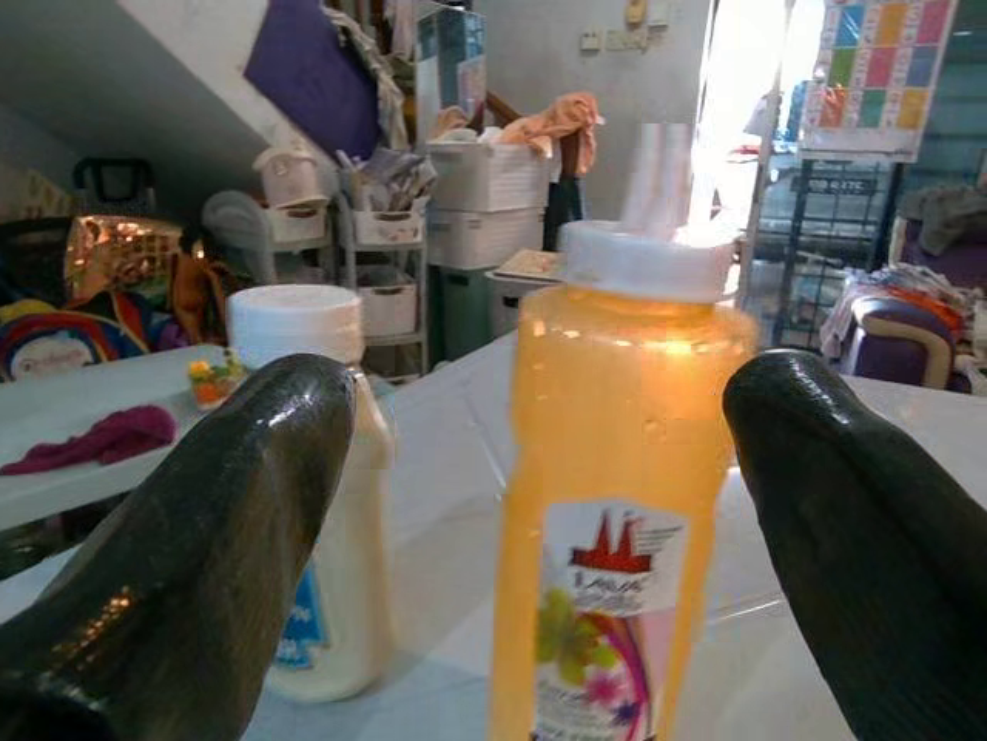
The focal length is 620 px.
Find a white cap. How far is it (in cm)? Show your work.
Location: (275, 320)
Edge pixels: (229, 327), (360, 322)
Apparent span = sqrt((360 - 229)^2 + (327 - 322)^2) = 131 px
True span: about 3.8 cm
Distance from the camera = focal length * true span / apparent span = 620 * 3.8 / 131 = 18.0 cm
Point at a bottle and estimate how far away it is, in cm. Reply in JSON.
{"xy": [628, 348], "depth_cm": 13.2}
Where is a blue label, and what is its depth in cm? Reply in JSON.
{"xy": [306, 633], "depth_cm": 19.7}
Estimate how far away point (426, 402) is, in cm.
46.9
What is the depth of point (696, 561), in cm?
14.4
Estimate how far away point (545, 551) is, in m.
0.15
